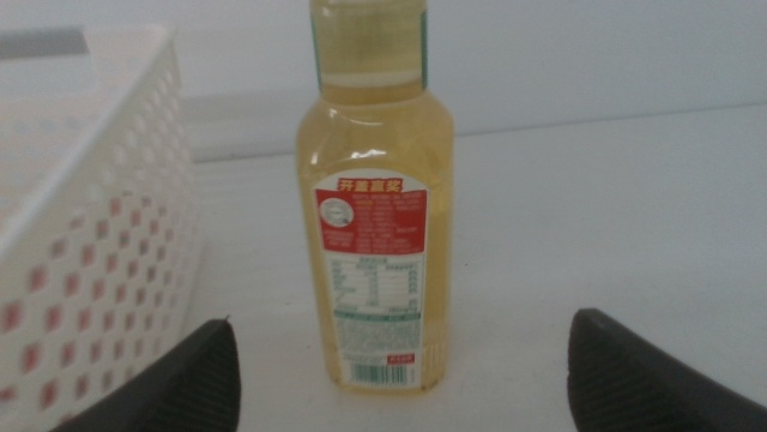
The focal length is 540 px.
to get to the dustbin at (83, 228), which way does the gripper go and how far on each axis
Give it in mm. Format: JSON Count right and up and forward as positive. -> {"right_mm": -107, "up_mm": 1, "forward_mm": 73}
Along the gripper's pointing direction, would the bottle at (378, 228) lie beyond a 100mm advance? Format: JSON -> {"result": false}
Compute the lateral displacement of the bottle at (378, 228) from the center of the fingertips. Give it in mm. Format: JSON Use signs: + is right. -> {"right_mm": -6}
